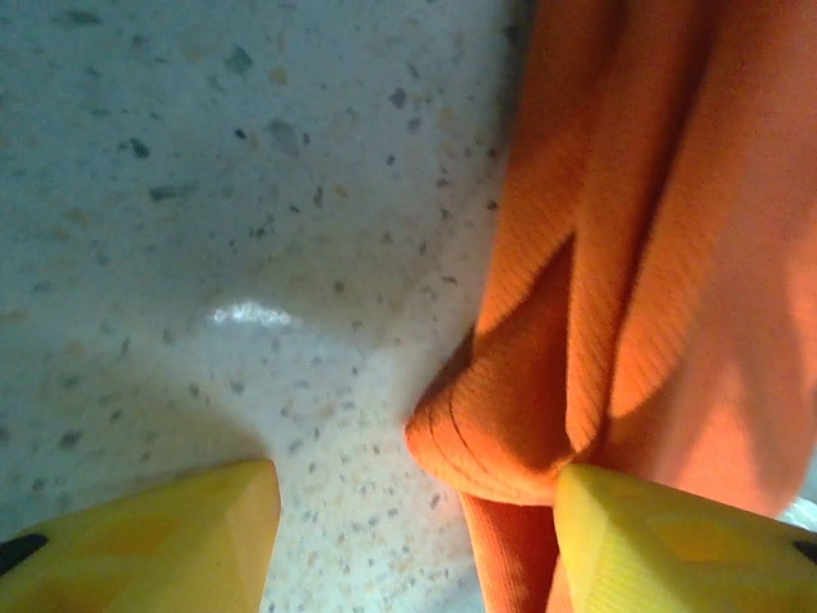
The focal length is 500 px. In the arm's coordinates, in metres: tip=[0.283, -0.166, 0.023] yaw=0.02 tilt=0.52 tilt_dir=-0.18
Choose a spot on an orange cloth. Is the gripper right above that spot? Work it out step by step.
Orange cloth: pixel (645, 344)
Spot straight below the gripper: (381, 437)
Offset right in the picture ≈ 0.036 m
Offset up in the picture ≈ 0.030 m
Picture right, in the arm's axes = (cos(yaw), sin(yaw)) = (cos(0.02), sin(0.02)) = (1.000, 0.020)
Picture up, in the arm's axes = (-sin(yaw), cos(yaw)) = (-0.020, 1.000)
Move = offset right * picture right + offset up * picture up = 0.036 * (1.000, 0.020) + 0.030 * (-0.020, 1.000) = (0.035, 0.031) m
Goal = tip + move = (0.283, -0.166) + (0.035, 0.031) = (0.318, -0.135) m
Distance to move = sqrt(0.035^2 + 0.031^2) = 0.047 m
Lined up (within 0.02 m)? 0.047 >= 0.02, so no
